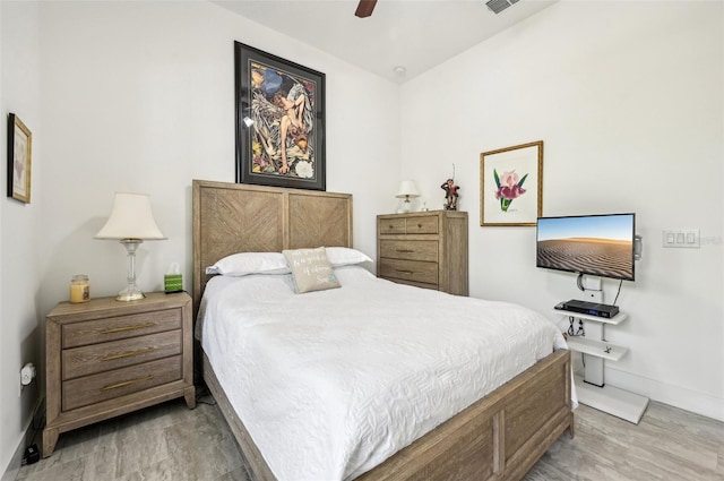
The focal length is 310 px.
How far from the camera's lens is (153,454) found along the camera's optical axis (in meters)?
1.60

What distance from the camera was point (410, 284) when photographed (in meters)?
3.24

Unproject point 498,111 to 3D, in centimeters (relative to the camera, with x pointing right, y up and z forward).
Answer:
(130, 123, 298)

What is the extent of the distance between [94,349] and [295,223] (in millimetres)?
1669

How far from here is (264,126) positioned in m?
2.81

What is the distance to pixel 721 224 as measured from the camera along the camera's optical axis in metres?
1.90

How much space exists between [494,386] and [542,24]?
2953 millimetres

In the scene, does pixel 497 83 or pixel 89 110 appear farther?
pixel 497 83

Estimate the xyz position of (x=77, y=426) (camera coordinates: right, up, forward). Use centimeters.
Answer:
(-150, -98, 165)

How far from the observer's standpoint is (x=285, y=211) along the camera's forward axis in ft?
9.40

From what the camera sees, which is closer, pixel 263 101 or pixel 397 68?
pixel 263 101

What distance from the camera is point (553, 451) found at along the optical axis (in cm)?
161

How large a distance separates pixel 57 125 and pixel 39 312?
1.18 meters

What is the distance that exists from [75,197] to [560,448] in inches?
128

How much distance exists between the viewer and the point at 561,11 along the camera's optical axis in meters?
2.52

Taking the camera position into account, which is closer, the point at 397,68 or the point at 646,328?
the point at 646,328

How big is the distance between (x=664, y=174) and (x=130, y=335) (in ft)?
11.6

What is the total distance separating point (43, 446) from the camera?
5.15ft

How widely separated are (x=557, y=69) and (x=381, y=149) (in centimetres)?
186

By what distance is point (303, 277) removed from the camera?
2.29 metres

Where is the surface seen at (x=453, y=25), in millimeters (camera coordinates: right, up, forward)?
(824, 1945, 2832)

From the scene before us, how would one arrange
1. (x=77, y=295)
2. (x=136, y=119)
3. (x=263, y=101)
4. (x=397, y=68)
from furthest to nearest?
(x=397, y=68)
(x=263, y=101)
(x=136, y=119)
(x=77, y=295)

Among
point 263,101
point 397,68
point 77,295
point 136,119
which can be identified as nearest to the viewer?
point 77,295
